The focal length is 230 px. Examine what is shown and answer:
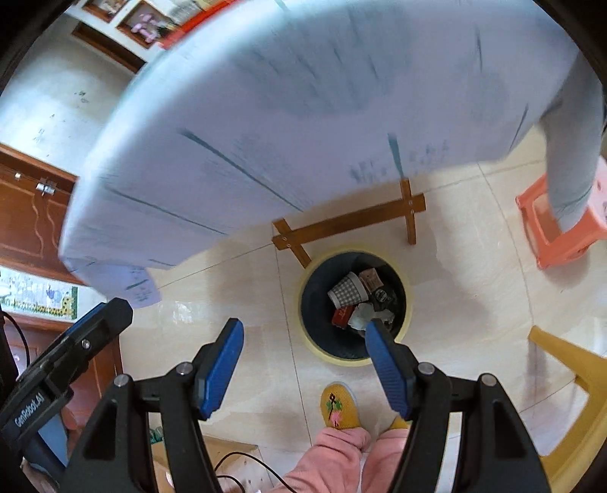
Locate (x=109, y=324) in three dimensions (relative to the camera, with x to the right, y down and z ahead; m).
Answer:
(-0.112, 0.036, 0.095)

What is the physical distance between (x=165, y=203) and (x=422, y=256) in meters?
0.64

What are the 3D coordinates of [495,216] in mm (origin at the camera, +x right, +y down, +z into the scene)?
(588, -138, 527)

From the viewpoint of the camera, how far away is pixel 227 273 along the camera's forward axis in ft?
2.98

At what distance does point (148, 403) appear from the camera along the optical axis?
5.9 centimetres

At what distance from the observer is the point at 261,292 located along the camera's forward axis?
0.82m

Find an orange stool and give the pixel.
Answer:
(550, 243)

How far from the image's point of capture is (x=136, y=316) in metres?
1.21

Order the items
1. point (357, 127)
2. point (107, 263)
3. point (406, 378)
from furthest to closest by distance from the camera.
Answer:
1. point (107, 263)
2. point (357, 127)
3. point (406, 378)

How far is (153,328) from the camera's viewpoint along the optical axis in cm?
109.7

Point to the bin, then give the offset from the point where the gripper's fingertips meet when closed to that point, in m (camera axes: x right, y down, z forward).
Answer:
(315, 341), offset (0.022, 0.132, 0.337)

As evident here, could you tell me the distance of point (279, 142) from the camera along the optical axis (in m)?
0.13

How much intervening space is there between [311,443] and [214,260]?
82.8 cm

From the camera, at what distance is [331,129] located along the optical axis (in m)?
0.12

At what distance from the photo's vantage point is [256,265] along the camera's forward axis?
85.6 cm

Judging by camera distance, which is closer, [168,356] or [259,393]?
[259,393]

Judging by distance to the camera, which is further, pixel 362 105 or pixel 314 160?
pixel 314 160

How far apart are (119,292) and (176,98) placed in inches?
16.17

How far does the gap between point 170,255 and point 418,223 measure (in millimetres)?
644
